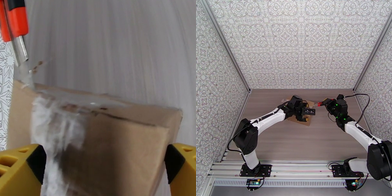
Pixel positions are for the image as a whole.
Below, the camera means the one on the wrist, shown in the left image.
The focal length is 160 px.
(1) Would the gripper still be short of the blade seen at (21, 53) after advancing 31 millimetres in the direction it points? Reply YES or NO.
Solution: YES
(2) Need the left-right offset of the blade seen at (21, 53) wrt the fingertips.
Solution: left by 6.0 centimetres
